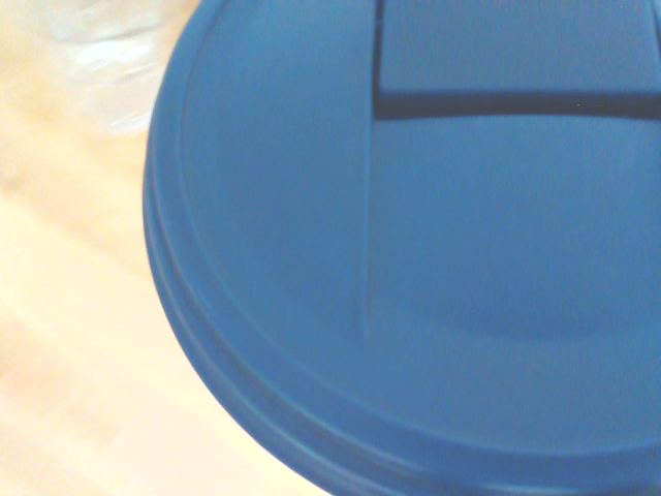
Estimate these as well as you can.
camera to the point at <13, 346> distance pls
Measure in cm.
The depth is 38.7 centimeters.
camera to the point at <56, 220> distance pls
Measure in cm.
The depth is 40.8 centimeters.
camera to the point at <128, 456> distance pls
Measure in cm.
The depth is 39.4 centimeters.
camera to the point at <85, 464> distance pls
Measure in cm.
The depth is 38.7 centimeters.
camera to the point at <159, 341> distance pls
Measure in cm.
The depth is 41.0 centimeters.
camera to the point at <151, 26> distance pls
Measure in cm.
The depth is 44.6 centimeters.
